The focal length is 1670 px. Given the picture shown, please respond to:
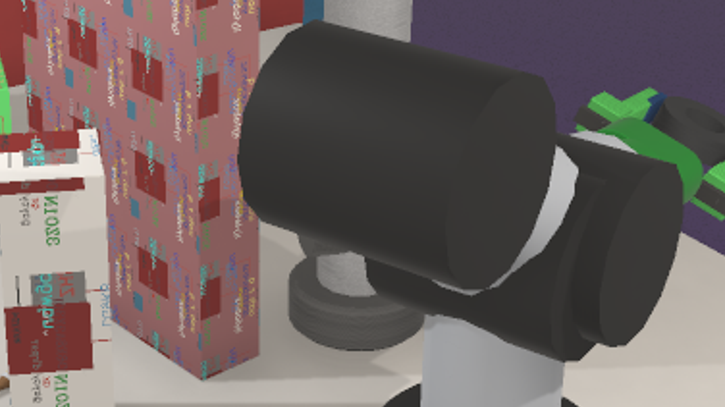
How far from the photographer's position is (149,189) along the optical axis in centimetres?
111.6

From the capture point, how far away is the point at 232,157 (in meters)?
1.083

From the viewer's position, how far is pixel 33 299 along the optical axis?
3.248ft

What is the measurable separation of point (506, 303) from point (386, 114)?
0.180m

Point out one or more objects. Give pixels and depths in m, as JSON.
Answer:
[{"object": "box", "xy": [155, 93], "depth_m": 1.077}]

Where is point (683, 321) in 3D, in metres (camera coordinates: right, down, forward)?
(0.232, 0.085, 1.233)

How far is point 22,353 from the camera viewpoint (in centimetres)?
100.5

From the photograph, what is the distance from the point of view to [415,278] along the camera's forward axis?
3.117ft

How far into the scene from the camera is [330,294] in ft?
3.876

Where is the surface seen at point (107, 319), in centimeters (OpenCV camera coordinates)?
(-15.5, 7.0, 100.6)

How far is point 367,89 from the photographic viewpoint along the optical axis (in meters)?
0.793

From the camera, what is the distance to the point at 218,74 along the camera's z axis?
1.049 metres
